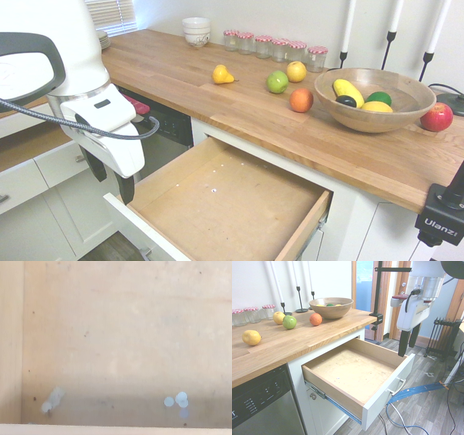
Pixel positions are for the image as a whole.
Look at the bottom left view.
1. Range to point <70, 348>?
40.8 cm
2. Could you work out the distance between point <208, 387> and point <201, 322>?
5.2 cm
3. Compute the depth of point <80, 382> in camera coordinates.
40.4 cm
4. How far does point <145, 423> lie from the point of view of this shot?
39.4 cm
5. What's the range from the camera to point <201, 322>?
40.0 cm
